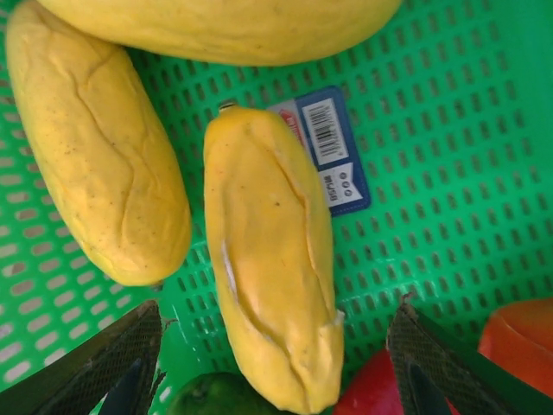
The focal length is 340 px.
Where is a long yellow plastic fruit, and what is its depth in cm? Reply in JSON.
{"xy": [268, 258], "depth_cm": 11.3}
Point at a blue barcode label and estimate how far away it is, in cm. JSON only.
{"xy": [328, 146], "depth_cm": 14.6}
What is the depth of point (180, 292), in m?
0.172
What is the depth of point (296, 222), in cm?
11.6
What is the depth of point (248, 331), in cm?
11.8
